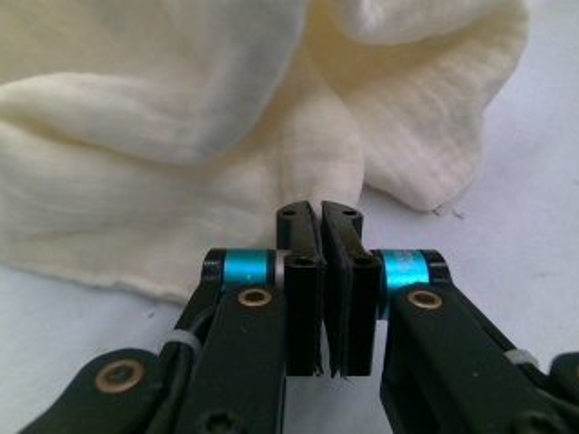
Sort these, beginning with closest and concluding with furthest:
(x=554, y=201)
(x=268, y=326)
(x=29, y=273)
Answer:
1. (x=268, y=326)
2. (x=29, y=273)
3. (x=554, y=201)

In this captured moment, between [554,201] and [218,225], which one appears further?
[554,201]

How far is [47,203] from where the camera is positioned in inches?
3.48

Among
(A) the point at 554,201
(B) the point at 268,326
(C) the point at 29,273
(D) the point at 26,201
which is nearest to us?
(B) the point at 268,326

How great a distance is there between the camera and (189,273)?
96 millimetres

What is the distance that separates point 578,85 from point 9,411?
232mm

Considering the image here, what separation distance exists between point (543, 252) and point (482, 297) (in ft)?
0.094

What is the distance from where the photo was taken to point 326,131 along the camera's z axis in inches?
4.44

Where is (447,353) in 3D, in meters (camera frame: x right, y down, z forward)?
(0.023, 0.020, 0.059)

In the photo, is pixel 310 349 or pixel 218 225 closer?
pixel 310 349

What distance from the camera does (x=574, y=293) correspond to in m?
0.121

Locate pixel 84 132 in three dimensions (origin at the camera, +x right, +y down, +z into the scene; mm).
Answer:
(-46, -19, 86)

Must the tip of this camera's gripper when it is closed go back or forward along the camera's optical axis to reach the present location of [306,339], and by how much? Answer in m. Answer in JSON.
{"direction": "back", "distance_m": 0.035}

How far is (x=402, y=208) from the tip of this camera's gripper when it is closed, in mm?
36

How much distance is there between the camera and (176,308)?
9.6 cm

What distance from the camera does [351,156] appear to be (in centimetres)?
11.3

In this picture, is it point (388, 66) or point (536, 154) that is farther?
point (536, 154)

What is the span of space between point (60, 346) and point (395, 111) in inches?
4.54

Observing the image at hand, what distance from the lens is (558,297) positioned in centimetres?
12.0

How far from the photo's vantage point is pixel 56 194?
0.088 metres

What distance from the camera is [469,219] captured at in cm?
13.2

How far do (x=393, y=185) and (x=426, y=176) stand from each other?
1.0cm

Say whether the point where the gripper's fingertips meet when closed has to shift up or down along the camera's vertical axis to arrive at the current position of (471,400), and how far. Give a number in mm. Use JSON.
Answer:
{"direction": "down", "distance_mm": 16}

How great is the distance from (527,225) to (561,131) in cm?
5.1

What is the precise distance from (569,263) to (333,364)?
92 mm

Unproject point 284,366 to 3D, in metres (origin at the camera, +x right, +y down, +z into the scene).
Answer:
(-0.001, 0.023, 0.062)

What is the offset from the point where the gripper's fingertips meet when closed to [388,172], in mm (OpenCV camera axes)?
(22, -20, 1)
